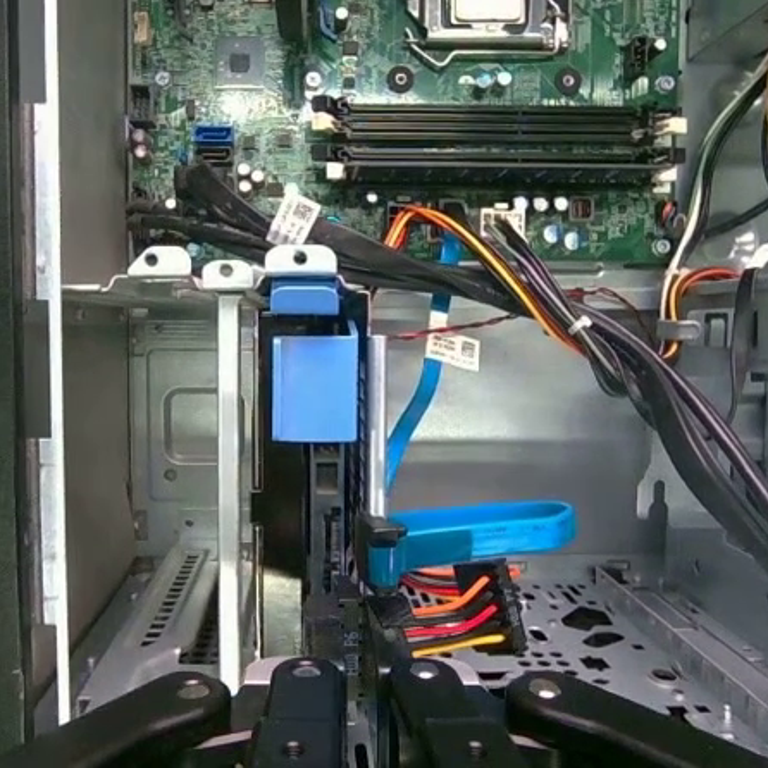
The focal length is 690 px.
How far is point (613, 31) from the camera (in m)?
0.303
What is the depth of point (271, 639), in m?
0.177
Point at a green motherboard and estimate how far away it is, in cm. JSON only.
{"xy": [212, 61], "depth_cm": 30.2}
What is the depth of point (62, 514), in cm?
16.0
